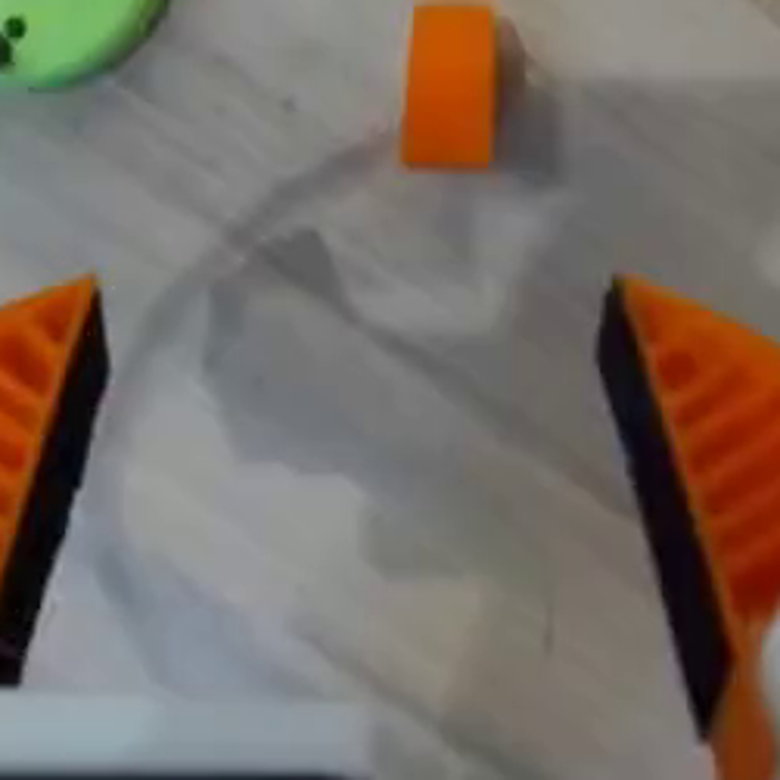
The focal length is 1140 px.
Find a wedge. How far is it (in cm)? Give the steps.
Pixel: (452, 82)
Edge pixels: (454, 169), (467, 2)
Span in pixels = √((467 - 454)² + (169 - 2)²) = 168 px
Actual span ≈ 4.1 cm
Distance from the camera = focal length × actual span / span in pixels = 1140 × 4.1 / 168 = 27.8 cm
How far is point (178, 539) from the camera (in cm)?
35.1
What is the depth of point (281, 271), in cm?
33.9
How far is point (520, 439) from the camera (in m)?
0.337
